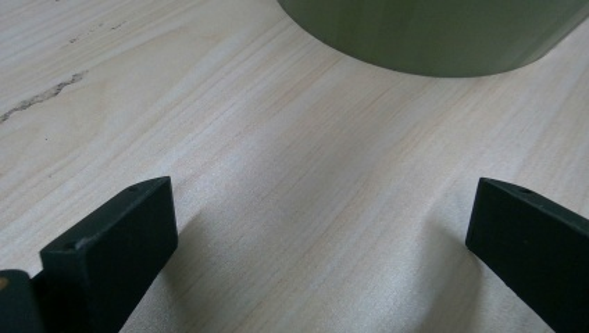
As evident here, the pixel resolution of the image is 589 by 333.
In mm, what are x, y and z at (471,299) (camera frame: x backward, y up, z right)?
(-90, -40, 53)

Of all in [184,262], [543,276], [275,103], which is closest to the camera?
[543,276]

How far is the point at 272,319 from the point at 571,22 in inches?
5.89

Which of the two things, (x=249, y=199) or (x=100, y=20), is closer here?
(x=249, y=199)

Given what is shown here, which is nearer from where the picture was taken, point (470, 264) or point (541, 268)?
point (541, 268)

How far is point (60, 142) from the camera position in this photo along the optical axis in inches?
4.45

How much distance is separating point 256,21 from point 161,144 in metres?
0.077

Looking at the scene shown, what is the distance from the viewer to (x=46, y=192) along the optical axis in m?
0.104

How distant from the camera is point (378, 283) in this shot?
92 mm

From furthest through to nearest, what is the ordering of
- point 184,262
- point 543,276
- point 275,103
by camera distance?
point 275,103
point 184,262
point 543,276

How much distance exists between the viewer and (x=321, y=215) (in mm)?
101

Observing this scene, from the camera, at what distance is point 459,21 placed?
0.337 feet

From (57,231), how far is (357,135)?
0.356 feet

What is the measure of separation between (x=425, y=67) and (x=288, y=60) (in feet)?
0.191

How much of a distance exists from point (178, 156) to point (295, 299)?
0.065 meters

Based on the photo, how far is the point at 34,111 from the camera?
0.119 meters

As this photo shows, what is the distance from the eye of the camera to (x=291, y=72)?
130 millimetres

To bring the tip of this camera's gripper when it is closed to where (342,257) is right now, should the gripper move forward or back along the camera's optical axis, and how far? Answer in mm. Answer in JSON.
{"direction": "back", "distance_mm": 18}

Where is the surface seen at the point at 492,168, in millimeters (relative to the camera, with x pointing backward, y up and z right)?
(-110, -1, 73)

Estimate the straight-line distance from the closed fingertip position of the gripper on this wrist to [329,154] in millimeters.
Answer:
13

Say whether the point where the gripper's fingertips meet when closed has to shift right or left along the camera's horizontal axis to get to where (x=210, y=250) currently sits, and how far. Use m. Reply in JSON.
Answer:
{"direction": "left", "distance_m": 0.036}

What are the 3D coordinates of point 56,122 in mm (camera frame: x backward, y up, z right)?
(-117, 17, -93)

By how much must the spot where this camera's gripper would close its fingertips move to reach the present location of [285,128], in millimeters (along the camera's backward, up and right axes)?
(-3, 22, -13)

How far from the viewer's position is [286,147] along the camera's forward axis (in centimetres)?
11.3

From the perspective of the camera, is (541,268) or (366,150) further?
(366,150)

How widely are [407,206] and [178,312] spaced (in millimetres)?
80

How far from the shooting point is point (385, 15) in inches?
4.29
